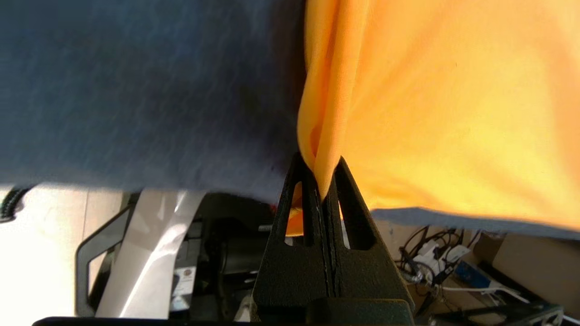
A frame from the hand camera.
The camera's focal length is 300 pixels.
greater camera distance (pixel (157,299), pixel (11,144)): pixel (157,299)
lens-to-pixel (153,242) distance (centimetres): 45.5
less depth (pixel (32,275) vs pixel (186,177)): pixel (186,177)
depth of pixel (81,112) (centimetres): 9.0
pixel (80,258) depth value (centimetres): 44.1
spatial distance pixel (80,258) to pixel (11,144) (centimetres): 44.3
